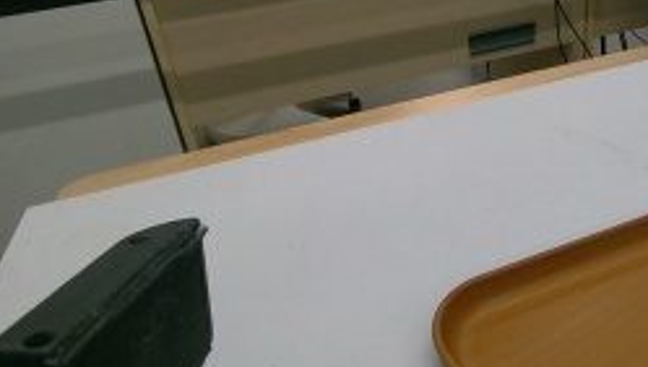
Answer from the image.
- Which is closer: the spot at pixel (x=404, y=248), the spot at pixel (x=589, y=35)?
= spot at pixel (x=404, y=248)
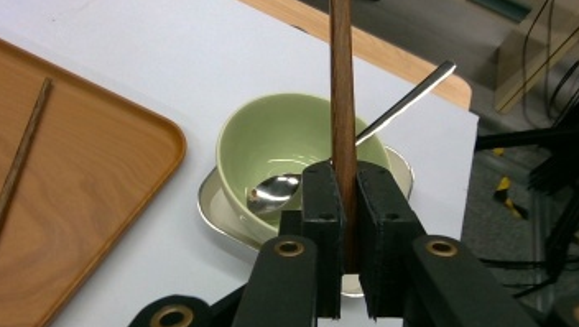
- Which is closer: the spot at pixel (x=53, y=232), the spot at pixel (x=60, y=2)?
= spot at pixel (x=53, y=232)
